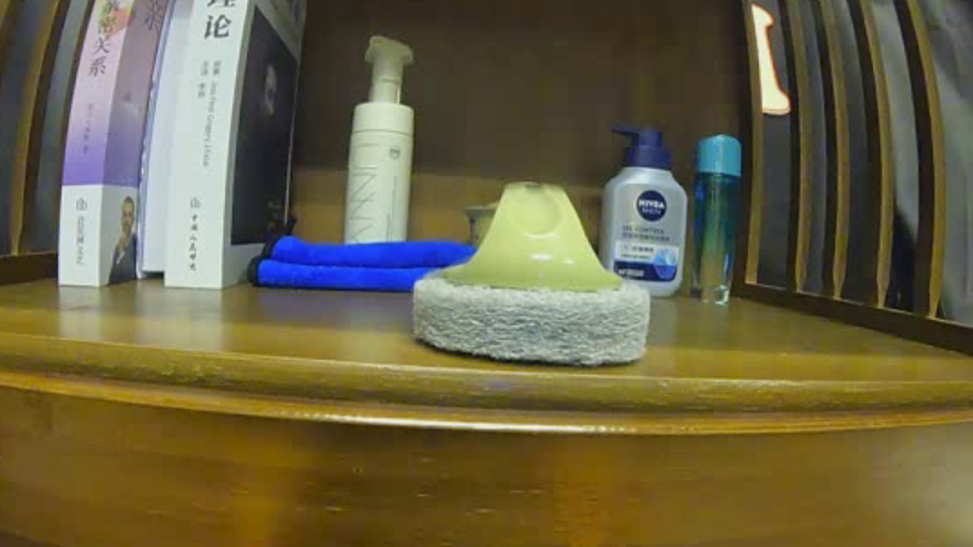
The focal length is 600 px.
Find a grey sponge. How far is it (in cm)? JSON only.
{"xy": [579, 328], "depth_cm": 16.2}
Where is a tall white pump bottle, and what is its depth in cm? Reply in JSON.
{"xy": [387, 119], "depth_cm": 37.4}
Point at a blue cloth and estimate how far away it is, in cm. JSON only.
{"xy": [402, 251], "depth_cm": 34.2}
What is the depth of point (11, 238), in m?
0.292
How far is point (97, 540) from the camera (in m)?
0.144
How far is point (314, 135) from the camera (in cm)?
46.7
